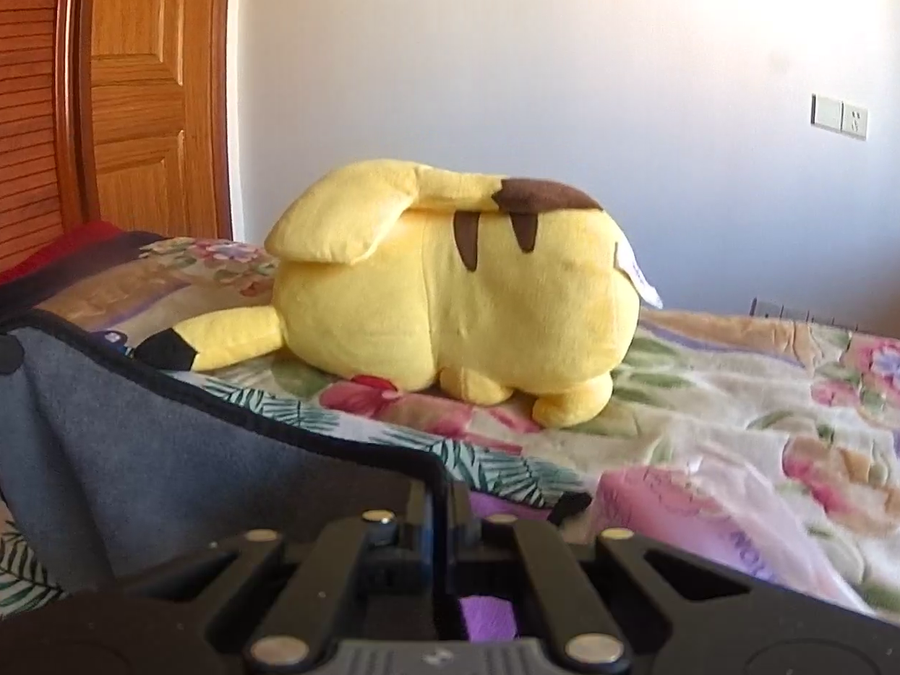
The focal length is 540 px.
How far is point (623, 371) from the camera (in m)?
0.559
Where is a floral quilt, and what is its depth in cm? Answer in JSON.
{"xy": [812, 459], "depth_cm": 41.0}
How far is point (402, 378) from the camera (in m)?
0.512
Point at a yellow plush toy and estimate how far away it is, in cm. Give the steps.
Location: (487, 286)
Edges: (388, 380), (421, 165)
Size in pixels = √((421 − 388)² + (380 − 165)²) = 218 px
Real size ≈ 21.0 cm
Depth = focal length × real size ÷ size in pixels = 540 × 21.0 ÷ 218 = 52.0 cm
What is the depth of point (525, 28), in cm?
120.4
